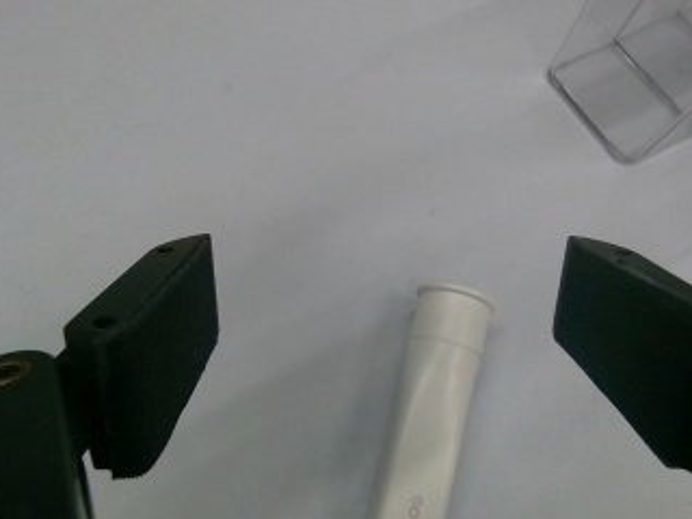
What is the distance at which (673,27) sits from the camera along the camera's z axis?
22.8 cm

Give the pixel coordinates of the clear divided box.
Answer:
[680,74]

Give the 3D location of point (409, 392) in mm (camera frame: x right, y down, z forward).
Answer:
(20, 41, 143)

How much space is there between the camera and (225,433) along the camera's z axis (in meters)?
0.153

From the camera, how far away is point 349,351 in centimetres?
16.4

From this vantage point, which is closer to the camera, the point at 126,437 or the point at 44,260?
the point at 126,437

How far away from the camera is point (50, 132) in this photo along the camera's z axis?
0.636 ft

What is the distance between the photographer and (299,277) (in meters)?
0.174

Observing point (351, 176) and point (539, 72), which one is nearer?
point (351, 176)

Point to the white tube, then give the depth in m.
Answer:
(437, 398), 0.140 m

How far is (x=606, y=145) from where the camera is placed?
200mm

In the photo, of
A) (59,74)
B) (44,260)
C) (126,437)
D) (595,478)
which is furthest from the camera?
(59,74)

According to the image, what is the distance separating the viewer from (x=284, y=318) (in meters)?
0.168

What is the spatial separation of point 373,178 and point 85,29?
0.495 feet

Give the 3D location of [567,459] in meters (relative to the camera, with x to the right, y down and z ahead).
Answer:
(0.073, 0.066, 0.153)

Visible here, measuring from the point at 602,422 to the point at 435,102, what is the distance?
0.142 metres

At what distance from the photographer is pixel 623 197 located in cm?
19.1

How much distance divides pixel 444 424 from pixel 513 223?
8.7cm

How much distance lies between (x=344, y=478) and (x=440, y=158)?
0.418 ft
